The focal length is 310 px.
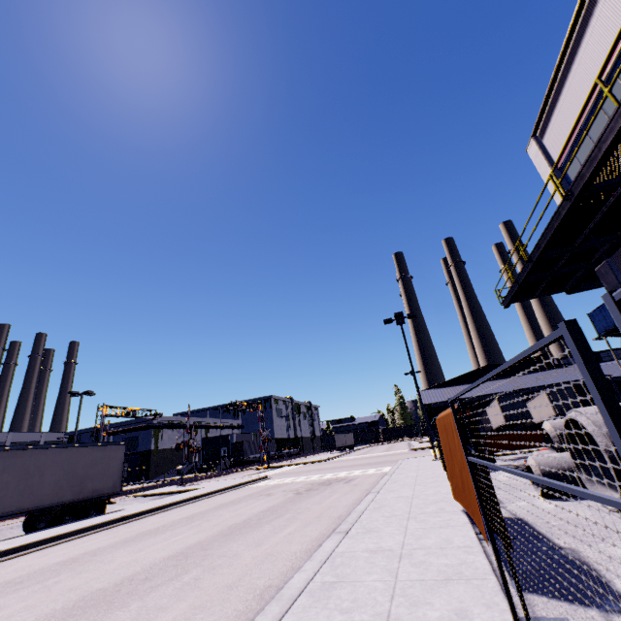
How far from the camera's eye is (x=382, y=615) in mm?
3443

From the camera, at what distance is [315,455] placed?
2766 inches

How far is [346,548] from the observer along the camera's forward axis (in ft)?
18.9

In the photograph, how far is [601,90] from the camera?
1143cm

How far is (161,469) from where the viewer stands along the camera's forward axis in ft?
187

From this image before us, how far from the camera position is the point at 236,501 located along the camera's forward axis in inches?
630

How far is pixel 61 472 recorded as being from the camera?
15.6 meters

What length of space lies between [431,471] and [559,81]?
60.1 ft

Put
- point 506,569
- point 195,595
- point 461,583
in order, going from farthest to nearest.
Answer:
point 195,595 > point 506,569 > point 461,583

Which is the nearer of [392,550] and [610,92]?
[392,550]

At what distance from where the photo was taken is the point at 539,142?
15789mm

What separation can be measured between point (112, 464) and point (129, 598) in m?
15.4

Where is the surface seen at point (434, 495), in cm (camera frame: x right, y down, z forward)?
(373, 558, 937)

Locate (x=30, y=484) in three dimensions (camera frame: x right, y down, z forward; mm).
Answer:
(-12925, 8042, 14336)

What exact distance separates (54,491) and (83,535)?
4.81 metres

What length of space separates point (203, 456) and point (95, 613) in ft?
229

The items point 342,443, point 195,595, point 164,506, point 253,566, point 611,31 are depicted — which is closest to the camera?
point 195,595

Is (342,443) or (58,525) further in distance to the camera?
(342,443)

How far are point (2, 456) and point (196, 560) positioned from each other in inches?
500

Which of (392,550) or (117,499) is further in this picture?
(117,499)

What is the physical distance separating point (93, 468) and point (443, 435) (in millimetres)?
18873

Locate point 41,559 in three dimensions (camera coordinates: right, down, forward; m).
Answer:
(-8.13, 7.51, 9.38)

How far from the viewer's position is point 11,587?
280 inches
